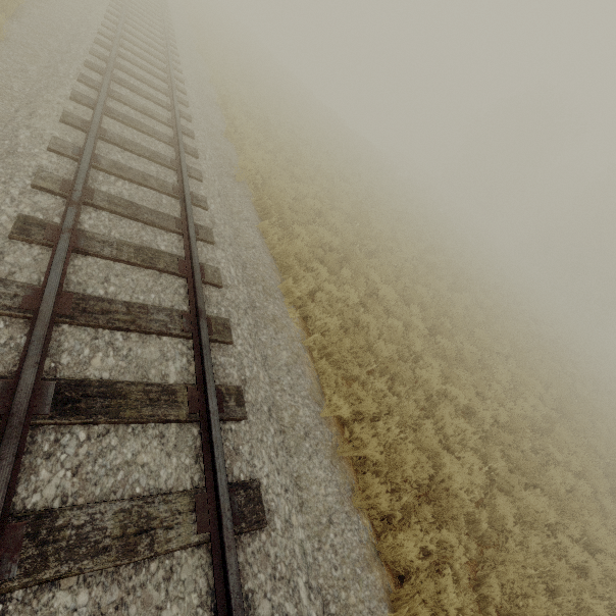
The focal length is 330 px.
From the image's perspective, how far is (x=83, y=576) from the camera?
2258 mm

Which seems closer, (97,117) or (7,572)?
(7,572)

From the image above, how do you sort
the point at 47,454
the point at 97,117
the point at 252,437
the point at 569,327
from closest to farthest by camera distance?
the point at 47,454
the point at 252,437
the point at 97,117
the point at 569,327

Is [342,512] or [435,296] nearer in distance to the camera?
[342,512]

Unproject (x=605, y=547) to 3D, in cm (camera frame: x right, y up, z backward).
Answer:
(638, -513, -698)

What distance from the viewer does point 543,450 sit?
930 centimetres

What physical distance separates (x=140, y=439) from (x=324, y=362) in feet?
11.2

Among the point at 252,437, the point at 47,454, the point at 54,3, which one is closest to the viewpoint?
the point at 47,454

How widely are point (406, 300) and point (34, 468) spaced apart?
9693 mm

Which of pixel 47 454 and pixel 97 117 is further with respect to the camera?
pixel 97 117

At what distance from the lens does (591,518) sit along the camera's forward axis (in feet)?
24.0

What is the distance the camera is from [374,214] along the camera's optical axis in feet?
53.4

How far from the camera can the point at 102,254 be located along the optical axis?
413 cm

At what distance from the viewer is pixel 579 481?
8.73 m

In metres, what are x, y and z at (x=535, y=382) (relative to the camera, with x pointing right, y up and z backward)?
(8.26, -2.72, -11.78)

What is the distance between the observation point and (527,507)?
22.1ft

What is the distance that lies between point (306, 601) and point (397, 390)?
4384mm

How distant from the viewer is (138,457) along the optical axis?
292 centimetres

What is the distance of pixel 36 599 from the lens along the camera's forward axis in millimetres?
2080

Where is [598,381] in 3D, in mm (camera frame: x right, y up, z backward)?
(16660, -4243, -18640)

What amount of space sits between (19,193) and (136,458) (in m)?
3.66
